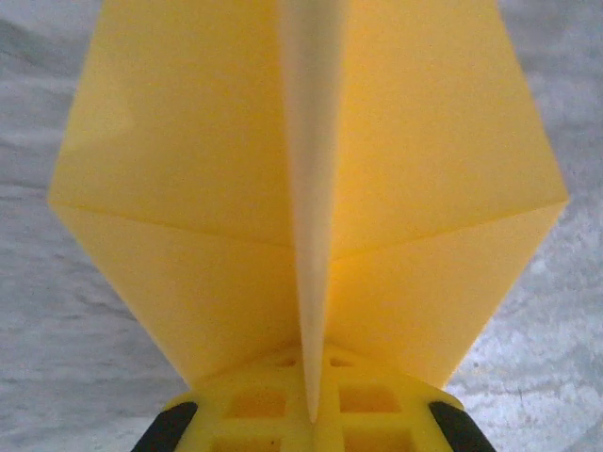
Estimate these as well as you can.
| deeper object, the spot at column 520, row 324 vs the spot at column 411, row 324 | The spot at column 520, row 324. |
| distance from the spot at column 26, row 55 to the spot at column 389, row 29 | 7.5 cm. |
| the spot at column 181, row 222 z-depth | 7.2 cm. |
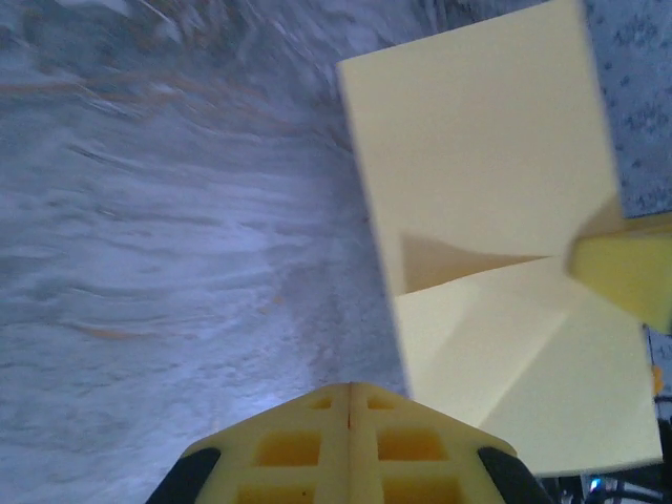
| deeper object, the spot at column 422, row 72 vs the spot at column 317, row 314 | The spot at column 317, row 314. |
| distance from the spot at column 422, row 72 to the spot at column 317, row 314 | 11.0 cm. |
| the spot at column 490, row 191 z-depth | 15.5 cm. |
